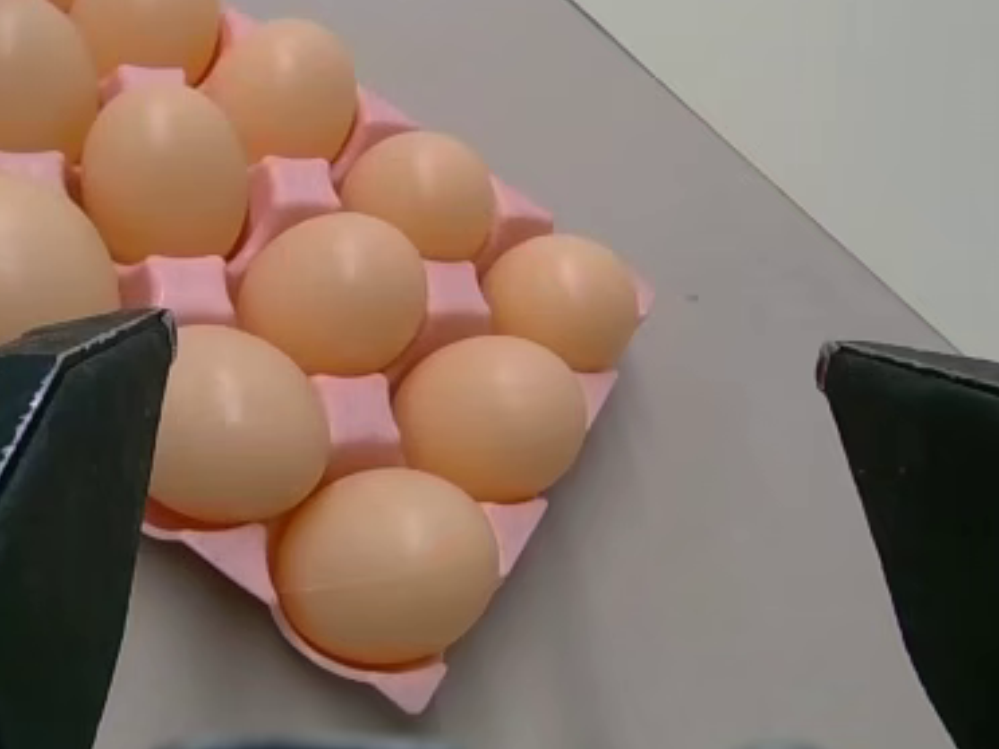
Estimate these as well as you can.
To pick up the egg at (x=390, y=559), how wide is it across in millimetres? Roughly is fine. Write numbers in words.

Forty-four millimetres

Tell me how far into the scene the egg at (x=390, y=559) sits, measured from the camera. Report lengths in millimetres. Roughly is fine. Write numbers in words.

Two hundred one millimetres

